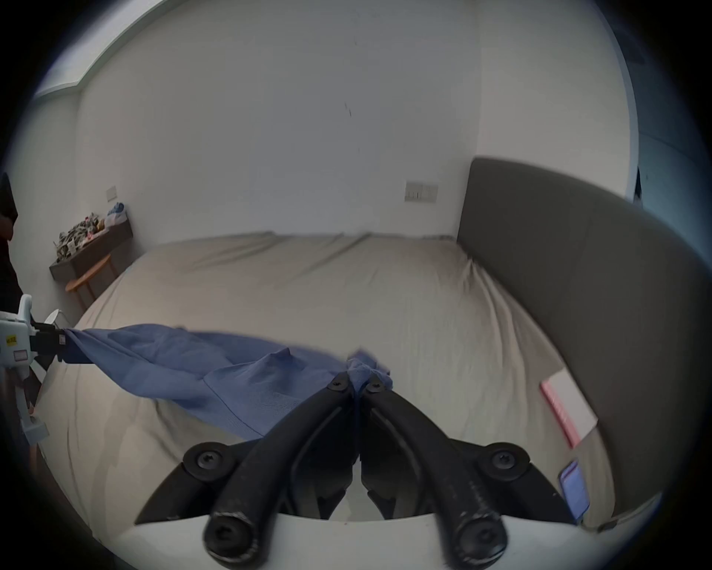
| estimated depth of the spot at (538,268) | 535 millimetres |
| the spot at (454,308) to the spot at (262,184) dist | 1013 millimetres |
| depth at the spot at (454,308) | 626 millimetres |
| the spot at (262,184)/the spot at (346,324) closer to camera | the spot at (346,324) |
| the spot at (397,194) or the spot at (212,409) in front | the spot at (212,409) |
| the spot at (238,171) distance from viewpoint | 856 millimetres |
